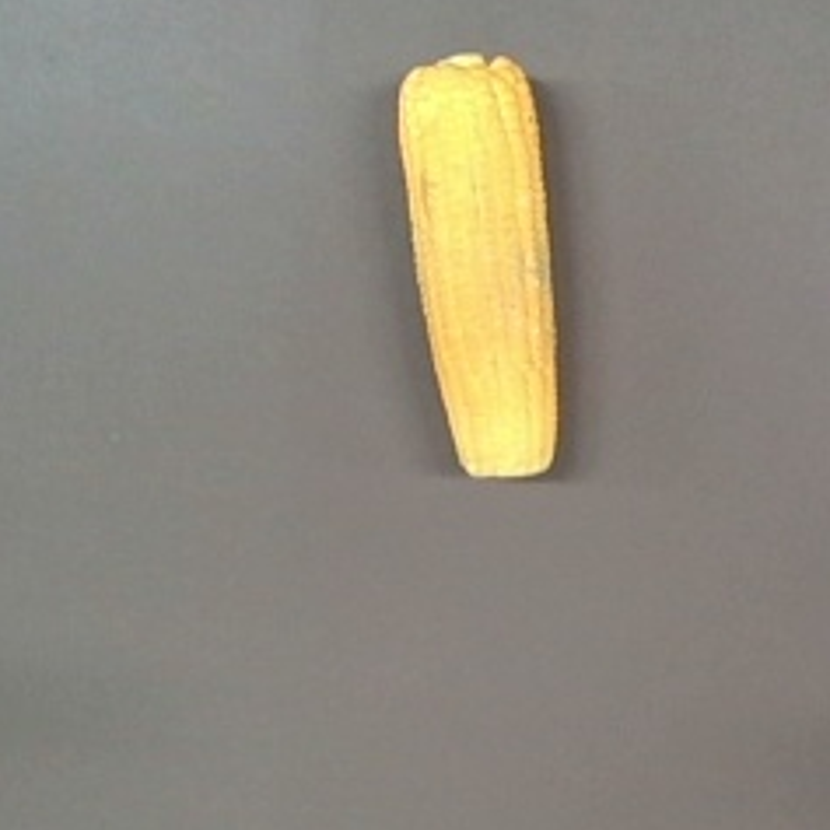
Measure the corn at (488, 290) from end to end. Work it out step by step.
True size: about 15.2 cm
Edges: (459, 56), (511, 473)
Apparent size = sqrt((511 - 459)^2 + (473 - 56)^2) = 420 px
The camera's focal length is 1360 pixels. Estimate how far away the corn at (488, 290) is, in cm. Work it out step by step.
Depth = focal length * true size / apparent size = 1360 * 15.2 / 420 = 49.2 cm
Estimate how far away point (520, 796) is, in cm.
58.6
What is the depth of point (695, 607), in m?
0.566
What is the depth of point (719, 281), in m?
0.535
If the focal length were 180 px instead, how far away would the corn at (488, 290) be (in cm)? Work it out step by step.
Depth = focal length * true size / apparent size = 180 * 15.2 / 420 = 6.5 cm
